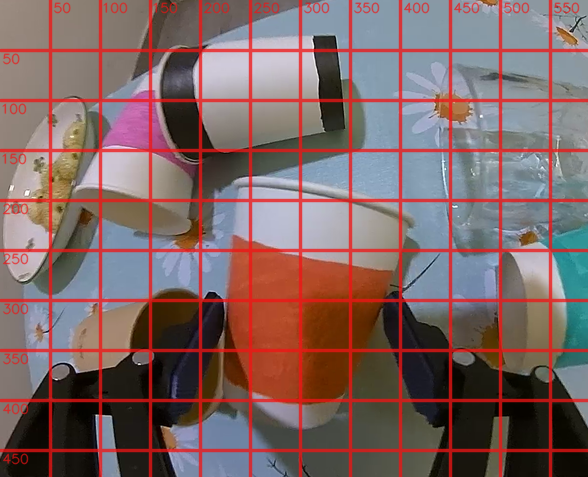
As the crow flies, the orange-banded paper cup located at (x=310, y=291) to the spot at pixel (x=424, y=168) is 10 centimetres.
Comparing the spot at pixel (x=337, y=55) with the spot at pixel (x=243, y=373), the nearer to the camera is the spot at pixel (x=243, y=373).
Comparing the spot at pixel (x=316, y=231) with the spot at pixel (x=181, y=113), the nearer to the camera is the spot at pixel (x=316, y=231).
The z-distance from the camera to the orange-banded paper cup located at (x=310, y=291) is 9 centimetres.
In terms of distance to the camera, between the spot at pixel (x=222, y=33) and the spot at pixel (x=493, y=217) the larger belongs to the spot at pixel (x=222, y=33).
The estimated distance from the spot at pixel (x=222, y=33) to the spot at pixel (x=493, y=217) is 105 centimetres.
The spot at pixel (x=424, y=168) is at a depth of 15 centimetres.
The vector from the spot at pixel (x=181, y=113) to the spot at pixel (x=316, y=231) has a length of 10 centimetres.
